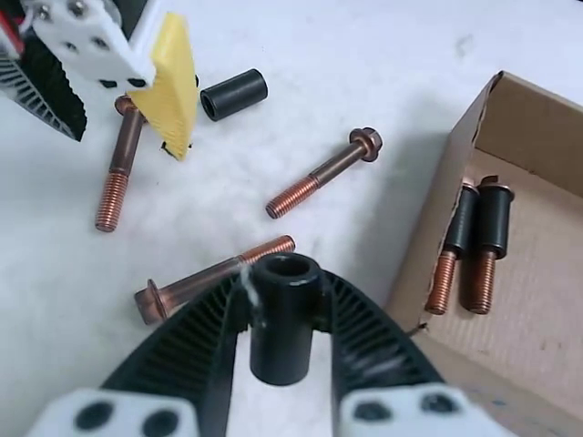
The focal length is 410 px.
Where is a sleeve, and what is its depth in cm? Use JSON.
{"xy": [283, 320], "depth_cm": 11.8}
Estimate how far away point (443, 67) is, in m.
0.292
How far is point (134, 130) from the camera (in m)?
0.206
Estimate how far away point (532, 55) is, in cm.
31.8
